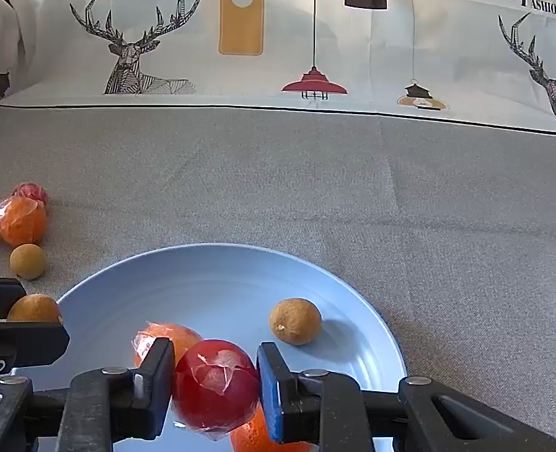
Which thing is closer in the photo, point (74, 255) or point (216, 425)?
point (216, 425)

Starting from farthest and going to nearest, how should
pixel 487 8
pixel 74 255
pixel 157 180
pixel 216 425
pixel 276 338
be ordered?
pixel 487 8
pixel 157 180
pixel 74 255
pixel 276 338
pixel 216 425

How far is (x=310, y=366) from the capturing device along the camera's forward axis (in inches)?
9.68

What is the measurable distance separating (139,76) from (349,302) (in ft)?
1.517

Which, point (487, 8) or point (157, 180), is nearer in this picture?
point (157, 180)

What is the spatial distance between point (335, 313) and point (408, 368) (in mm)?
54

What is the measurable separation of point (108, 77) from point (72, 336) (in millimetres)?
452

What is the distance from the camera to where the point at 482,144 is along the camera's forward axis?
0.473 metres

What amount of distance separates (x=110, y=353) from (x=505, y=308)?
25.6 cm

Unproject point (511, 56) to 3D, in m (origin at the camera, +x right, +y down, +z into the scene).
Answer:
(0.340, -0.241, 0.573)

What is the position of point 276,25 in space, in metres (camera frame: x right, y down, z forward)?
(0.004, -0.267, 0.582)

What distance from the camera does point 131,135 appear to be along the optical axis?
469 mm

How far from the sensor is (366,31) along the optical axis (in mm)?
576

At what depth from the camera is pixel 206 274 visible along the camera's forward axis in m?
0.287

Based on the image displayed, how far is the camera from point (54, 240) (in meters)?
0.331

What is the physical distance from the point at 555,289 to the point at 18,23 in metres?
0.730

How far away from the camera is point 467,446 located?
6.5 centimetres

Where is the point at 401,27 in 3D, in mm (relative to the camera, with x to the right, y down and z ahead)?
(171, -264, 570)

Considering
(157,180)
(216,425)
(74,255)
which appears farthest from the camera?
(157,180)

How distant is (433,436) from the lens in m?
0.071

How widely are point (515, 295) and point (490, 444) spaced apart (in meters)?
0.269

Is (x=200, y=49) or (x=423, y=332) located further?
(x=200, y=49)

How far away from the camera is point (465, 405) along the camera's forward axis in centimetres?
8.1
